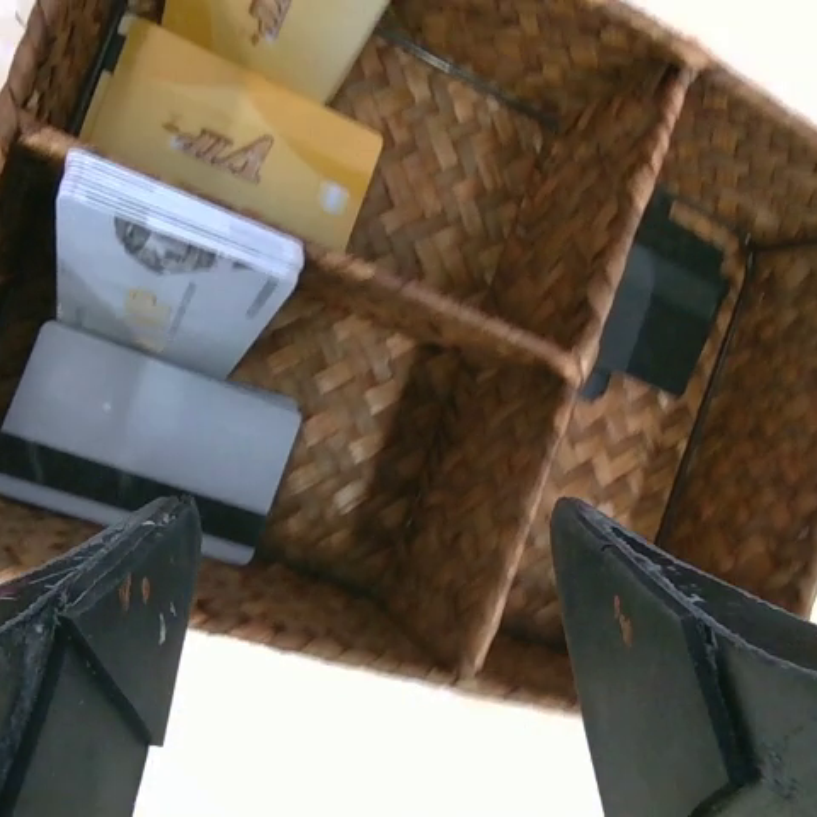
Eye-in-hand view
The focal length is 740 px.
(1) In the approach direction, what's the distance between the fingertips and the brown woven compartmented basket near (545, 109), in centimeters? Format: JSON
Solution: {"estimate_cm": 17.8}
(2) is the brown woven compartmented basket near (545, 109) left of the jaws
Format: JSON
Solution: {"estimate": false}
